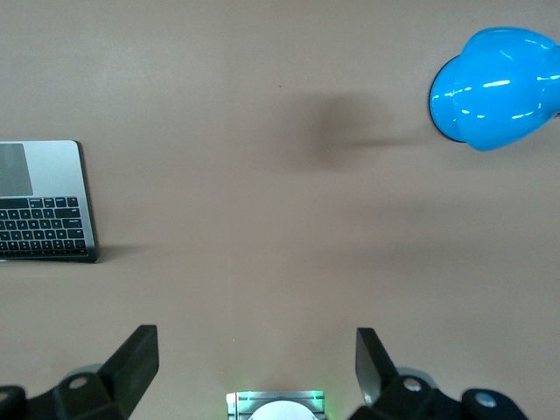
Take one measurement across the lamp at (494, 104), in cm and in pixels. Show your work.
Real span ≈ 11.7 cm
Edges: (494, 28), (494, 149)
Span in pixels = 149 - 28 = 121 px
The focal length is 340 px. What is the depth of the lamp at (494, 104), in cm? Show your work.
Distance = focal length × real span / span in pixels = 340 × 11.7 / 121 = 32.9 cm
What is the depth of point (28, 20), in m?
0.499
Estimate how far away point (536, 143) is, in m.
0.568
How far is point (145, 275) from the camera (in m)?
0.606
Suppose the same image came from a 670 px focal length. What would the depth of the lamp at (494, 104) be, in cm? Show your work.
Distance = focal length × real span / span in pixels = 670 × 11.7 / 121 = 64.8 cm
